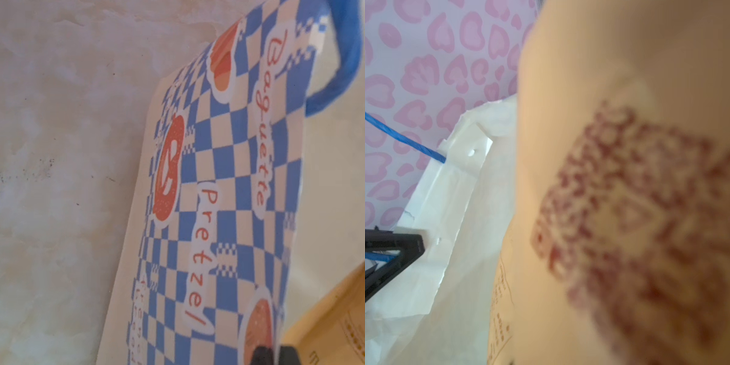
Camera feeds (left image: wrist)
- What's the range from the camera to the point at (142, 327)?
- 187 millimetres
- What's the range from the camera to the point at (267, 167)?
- 102 millimetres
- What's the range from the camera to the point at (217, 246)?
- 128 millimetres
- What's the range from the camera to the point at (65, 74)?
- 383 millimetres
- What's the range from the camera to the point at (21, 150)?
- 361 millimetres
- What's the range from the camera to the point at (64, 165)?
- 368 millimetres
